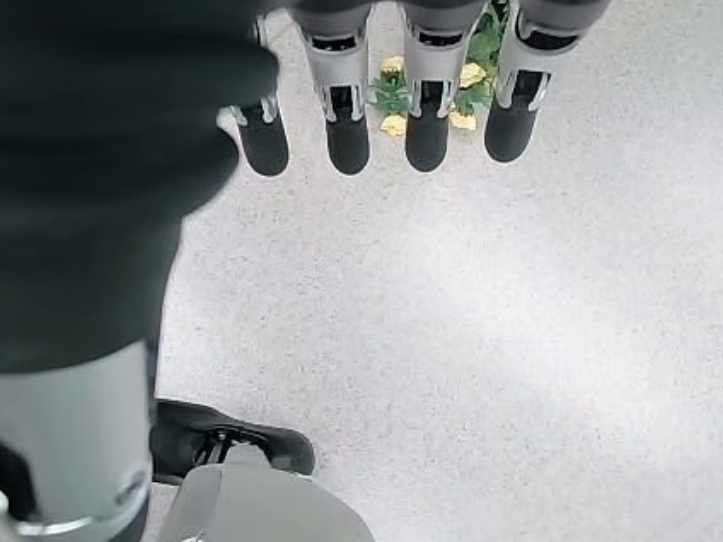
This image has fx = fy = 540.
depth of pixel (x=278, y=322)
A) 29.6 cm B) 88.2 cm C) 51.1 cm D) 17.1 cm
C
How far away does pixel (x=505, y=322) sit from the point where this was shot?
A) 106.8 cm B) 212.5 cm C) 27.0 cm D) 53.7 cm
D
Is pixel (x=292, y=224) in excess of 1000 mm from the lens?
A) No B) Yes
A
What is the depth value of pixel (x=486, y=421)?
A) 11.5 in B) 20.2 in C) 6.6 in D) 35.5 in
B
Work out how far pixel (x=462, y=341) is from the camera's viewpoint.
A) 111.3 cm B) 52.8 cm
B
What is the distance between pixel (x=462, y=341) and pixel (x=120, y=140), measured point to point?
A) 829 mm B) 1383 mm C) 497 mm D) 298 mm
C
